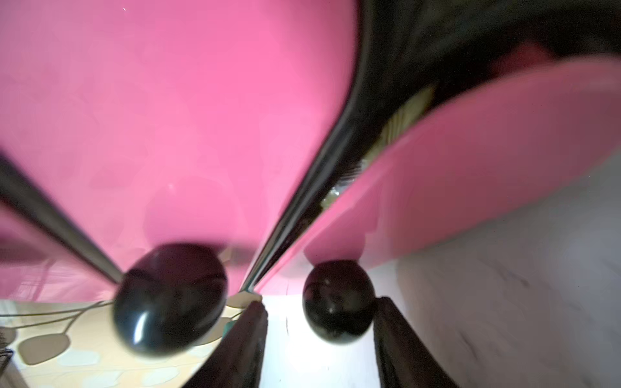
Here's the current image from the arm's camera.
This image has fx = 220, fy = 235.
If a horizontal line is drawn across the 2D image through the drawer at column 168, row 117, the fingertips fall below it.
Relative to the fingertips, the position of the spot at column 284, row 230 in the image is higher.
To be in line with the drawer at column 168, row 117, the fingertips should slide 1.1 in to the left.
